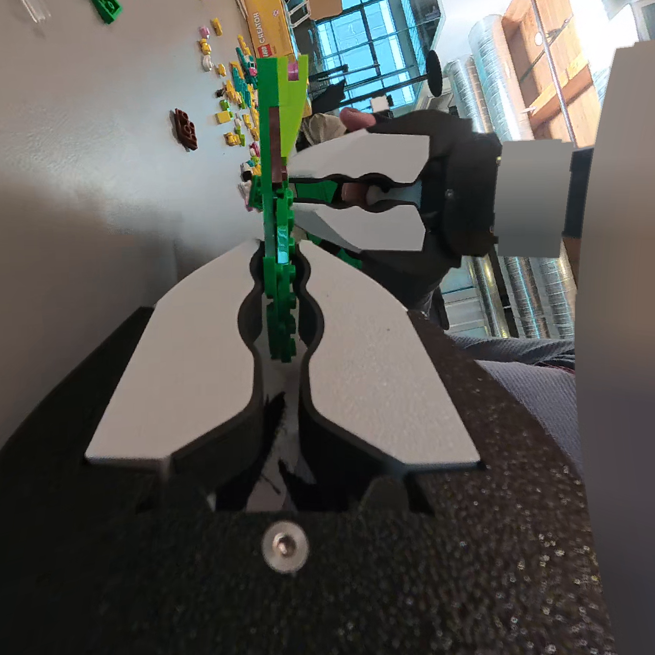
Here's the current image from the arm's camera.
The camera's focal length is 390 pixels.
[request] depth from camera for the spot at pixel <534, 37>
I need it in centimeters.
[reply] Roughly 450.2 centimeters.
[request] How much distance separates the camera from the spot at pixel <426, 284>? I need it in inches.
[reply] It's about 12.1 inches away.
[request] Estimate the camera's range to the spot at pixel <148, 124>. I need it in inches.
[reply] 6.0 inches or so.
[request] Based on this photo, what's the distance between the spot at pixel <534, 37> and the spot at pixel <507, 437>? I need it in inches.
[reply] Around 239.7 inches, point to point.
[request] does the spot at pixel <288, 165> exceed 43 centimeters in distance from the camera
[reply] no
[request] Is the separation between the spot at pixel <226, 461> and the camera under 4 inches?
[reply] yes
